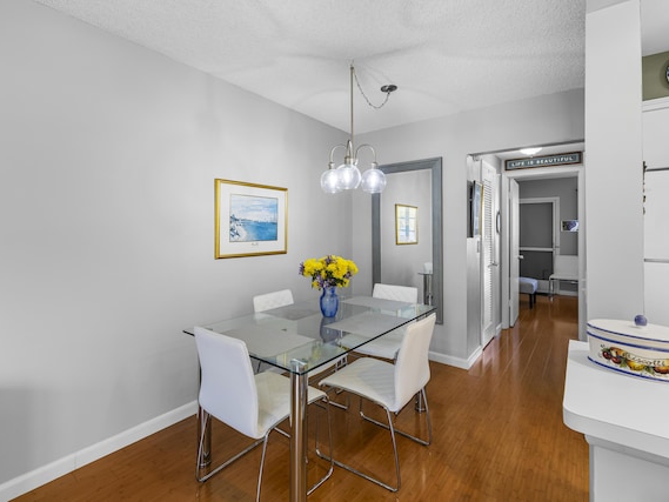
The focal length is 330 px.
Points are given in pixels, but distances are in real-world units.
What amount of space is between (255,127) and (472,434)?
299cm

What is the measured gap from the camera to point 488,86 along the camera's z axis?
2.90 metres

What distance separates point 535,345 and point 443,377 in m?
1.75

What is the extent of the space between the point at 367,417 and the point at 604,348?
5.84ft

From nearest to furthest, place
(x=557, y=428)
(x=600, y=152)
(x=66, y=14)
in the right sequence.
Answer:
(x=600, y=152) → (x=66, y=14) → (x=557, y=428)

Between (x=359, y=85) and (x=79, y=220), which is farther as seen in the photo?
(x=359, y=85)

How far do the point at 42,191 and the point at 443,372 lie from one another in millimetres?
3543

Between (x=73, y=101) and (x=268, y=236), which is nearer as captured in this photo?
(x=73, y=101)

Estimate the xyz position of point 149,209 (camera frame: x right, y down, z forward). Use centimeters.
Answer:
(-128, -28, 228)

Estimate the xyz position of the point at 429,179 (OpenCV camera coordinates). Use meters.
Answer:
(1.04, -0.78, 3.68)

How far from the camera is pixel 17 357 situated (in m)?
1.74

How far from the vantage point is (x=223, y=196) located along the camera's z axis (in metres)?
2.75

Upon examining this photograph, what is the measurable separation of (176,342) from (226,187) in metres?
1.28

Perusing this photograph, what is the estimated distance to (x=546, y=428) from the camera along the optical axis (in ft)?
7.96

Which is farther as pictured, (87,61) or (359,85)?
(359,85)

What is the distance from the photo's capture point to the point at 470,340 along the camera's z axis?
3.60m

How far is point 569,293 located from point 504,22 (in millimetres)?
7374

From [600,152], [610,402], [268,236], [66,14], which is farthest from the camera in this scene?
[268,236]

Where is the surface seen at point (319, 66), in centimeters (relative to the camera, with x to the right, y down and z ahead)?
(-12, -139, 251)

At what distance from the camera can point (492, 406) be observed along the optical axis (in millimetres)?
2743

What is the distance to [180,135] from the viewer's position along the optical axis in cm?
244

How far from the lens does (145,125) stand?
224cm

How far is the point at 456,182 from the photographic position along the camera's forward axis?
138 inches
